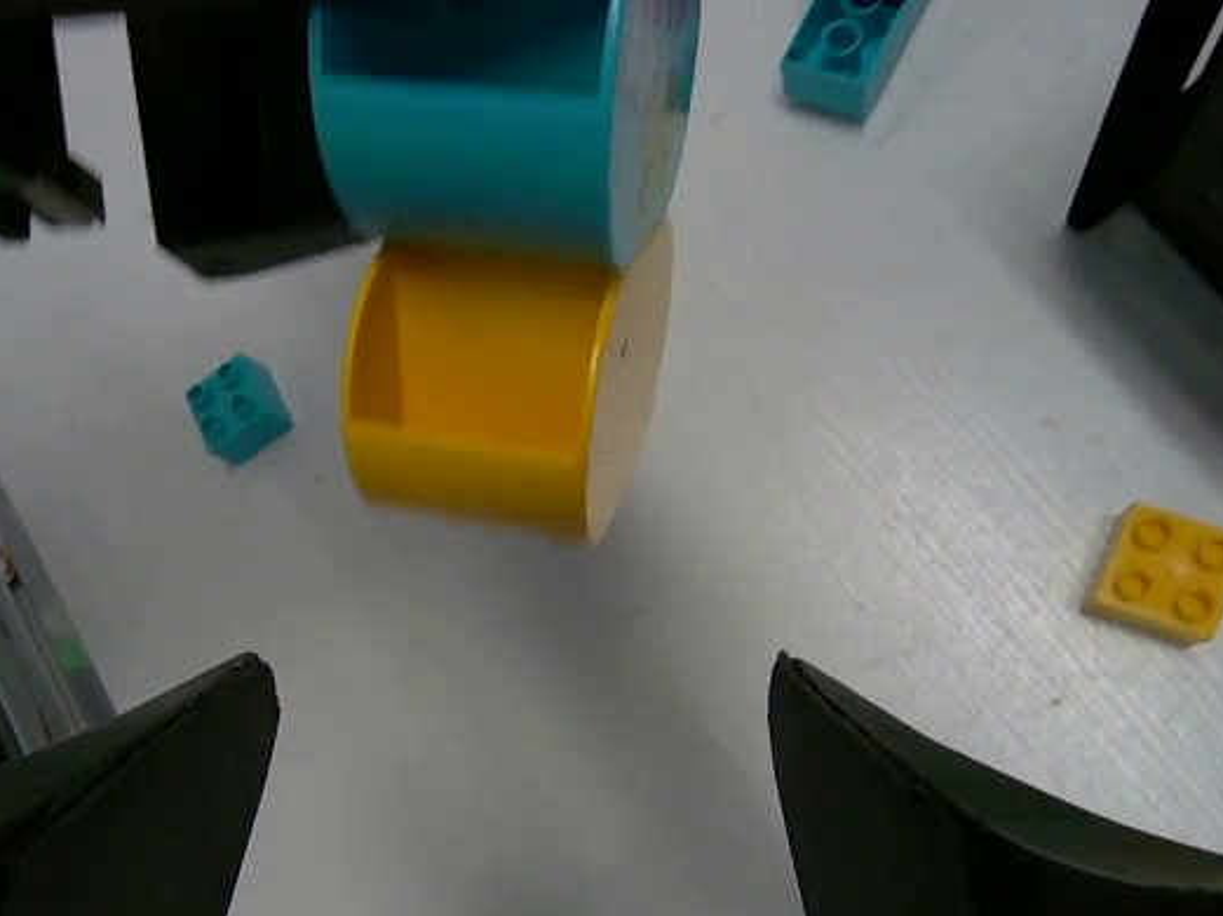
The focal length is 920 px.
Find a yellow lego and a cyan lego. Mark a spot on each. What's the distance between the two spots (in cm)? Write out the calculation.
Yellow lego: pixel (1165, 581), depth: about 26.0 cm
Cyan lego: pixel (238, 405), depth: about 37.5 cm
Difference in the image plane: about 31.2 cm
Depth difference = 37.5 - 26.0 = 11.5 cm
Straight-line distance = sqrt(difference in the image plane^2 + depth difference^2) = sqrt(31.2^2 + 11.5^2) = 33.3 cm
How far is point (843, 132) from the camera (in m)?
0.330
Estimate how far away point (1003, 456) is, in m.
0.296
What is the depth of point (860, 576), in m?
0.305
